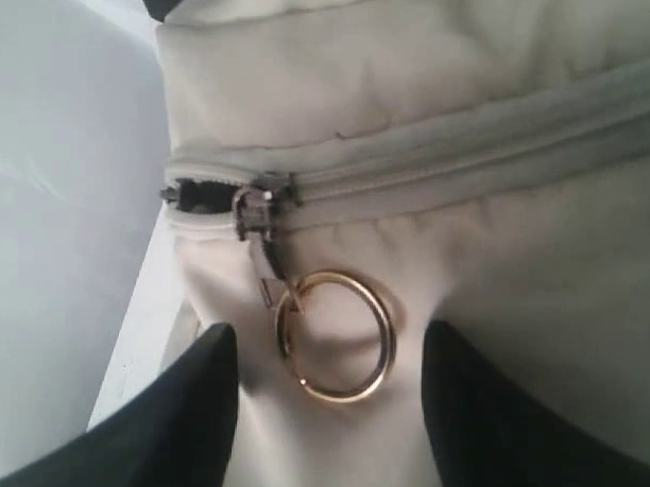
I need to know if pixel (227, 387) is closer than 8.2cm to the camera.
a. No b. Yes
a.

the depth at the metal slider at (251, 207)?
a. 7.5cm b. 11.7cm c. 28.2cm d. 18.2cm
b.

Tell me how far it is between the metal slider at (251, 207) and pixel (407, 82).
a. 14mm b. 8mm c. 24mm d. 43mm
d.

